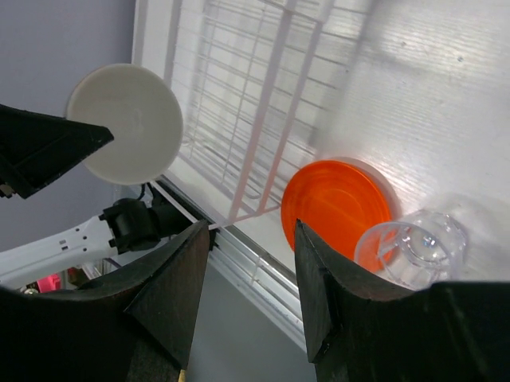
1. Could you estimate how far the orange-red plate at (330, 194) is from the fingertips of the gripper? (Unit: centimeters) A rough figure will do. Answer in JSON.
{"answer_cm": 26}
